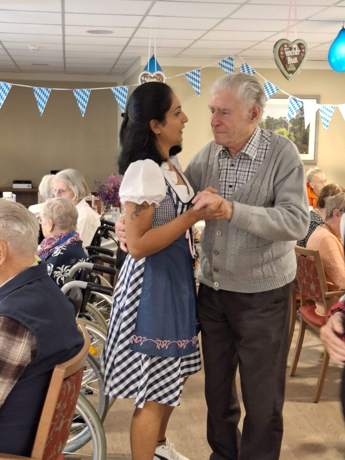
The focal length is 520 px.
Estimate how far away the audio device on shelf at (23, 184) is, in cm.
966.4
